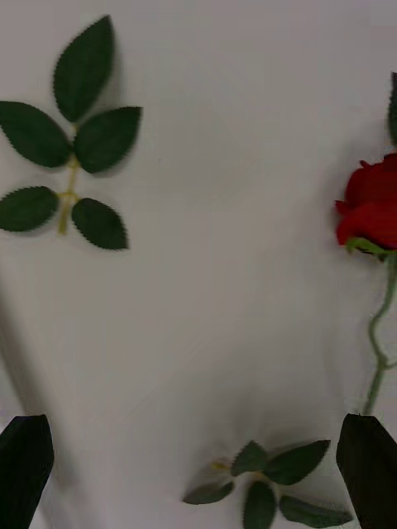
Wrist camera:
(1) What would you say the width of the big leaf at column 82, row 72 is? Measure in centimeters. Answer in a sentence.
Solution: The physical width of the big leaf at column 82, row 72 comes out to 3.4 cm.
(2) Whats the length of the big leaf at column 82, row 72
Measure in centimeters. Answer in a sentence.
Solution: The longest measurement of the big leaf at column 82, row 72 is around 7.1 cm.
